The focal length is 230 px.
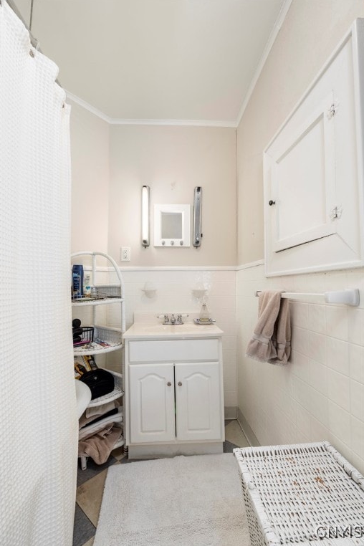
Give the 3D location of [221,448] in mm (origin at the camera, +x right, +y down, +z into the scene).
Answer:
(241, 1082, 1405)

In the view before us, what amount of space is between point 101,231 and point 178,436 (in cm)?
152

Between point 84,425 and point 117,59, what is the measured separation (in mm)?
2193

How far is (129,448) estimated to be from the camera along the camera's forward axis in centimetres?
136

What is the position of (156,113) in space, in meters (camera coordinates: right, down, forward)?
(-0.20, -1.27, 1.81)

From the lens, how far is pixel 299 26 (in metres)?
0.97

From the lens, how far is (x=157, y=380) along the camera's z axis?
1360 mm

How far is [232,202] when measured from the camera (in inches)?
75.3

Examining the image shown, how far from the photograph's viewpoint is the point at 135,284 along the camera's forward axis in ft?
6.07

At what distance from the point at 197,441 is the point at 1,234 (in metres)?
1.46

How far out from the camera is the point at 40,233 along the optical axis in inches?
29.6

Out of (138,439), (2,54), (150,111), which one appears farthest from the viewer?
(150,111)

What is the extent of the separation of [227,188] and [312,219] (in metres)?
1.17

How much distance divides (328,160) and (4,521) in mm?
1380

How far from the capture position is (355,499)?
0.58 m

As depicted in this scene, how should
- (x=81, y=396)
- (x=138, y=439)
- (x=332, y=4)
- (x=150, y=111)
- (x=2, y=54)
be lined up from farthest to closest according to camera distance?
(x=150, y=111)
(x=138, y=439)
(x=81, y=396)
(x=332, y=4)
(x=2, y=54)

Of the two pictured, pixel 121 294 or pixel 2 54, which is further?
pixel 121 294

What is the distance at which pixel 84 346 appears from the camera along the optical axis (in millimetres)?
1402

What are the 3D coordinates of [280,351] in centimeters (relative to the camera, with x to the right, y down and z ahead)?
(43, 35, 100)

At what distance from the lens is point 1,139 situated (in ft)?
2.01

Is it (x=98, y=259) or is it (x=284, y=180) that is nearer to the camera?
(x=284, y=180)

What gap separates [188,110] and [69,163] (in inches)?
49.2

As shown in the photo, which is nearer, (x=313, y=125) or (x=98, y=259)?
(x=313, y=125)
